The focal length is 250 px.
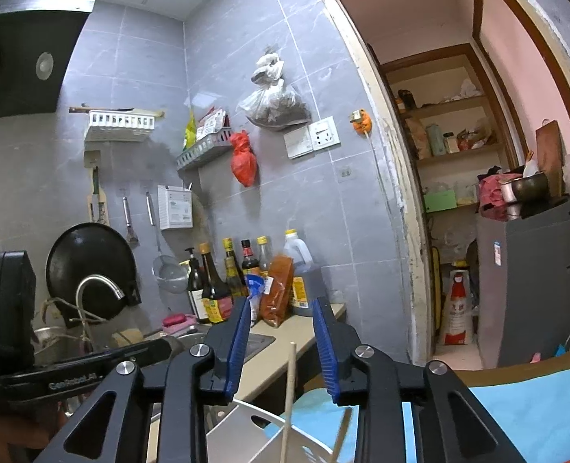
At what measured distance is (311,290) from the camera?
0.689m

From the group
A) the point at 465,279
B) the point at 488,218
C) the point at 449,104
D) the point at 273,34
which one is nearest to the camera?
the point at 273,34

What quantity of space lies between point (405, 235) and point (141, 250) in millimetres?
837

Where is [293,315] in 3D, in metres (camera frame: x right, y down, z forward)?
(0.026, 0.252, 0.726)

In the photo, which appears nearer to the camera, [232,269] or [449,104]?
[232,269]

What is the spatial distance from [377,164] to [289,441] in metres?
0.640

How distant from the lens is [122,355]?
0.453ft

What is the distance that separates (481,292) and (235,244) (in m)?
1.356

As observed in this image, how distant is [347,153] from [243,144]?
0.349 metres

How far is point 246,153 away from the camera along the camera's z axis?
0.793 meters

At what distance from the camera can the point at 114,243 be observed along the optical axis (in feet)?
2.105

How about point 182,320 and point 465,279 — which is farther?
point 465,279

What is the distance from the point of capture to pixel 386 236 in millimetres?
639

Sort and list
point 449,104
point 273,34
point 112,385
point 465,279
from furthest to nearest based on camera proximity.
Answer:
point 449,104, point 465,279, point 273,34, point 112,385

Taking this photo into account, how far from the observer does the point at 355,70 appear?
0.602 m

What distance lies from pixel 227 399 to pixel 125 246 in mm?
777

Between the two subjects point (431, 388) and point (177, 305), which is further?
point (177, 305)

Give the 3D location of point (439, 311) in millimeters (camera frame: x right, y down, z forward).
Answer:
(1044, 526, 1390)

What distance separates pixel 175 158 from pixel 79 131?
43.2 cm

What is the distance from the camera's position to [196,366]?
7.6 cm

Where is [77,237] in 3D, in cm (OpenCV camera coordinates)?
(-59.6, 1.1, 53.4)

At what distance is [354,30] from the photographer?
0.586 meters

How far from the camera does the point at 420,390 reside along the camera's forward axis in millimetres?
66
